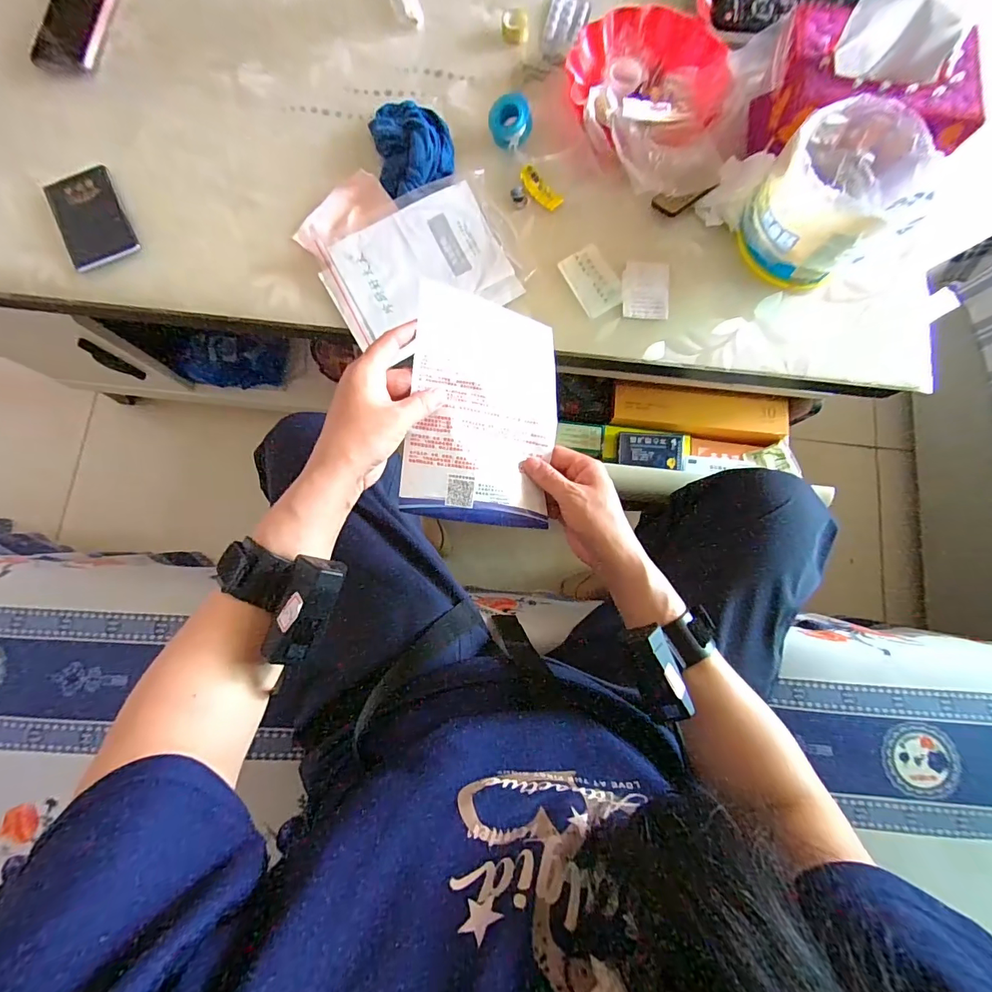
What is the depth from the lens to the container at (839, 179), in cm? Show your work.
Opposite edges: (740, 253), (928, 128)
Physical span across the view ≈ 25.4 cm
Span in the image = √((928 - 740)² + (253 - 128)²) = 226 px
Focal length ≈ 430 px
Distance from the camera = focal length × physical span / span in the image = 430 × 25.4 / 226 = 48.3 cm
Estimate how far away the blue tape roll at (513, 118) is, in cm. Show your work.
Opposite edges: (511, 92), (511, 150)
Physical span across the view ≈ 7.4 cm
Span in the image = 150 - 92 = 58 px
Distance from the camera = focal length × physical span / span in the image = 430 × 7.4 / 58 = 54.9 cm
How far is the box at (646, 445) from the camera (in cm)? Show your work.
Opposite edges: (602, 444), (690, 453)
Physical span across the view ≈ 13.7 cm
Span in the image = √((690 - 602)² + (453 - 444)²) = 88 px
Distance from the camera = focal length × physical span / span in the image = 430 × 13.7 / 88 = 66.9 cm
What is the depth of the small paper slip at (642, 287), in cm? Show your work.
Opposite edges: (645, 262), (645, 320)
Physical span across the view ≈ 7.1 cm
Span in the image = 320 - 262 = 58 px
Distance from the camera = focal length × physical span / span in the image = 430 × 7.1 / 58 = 52.6 cm
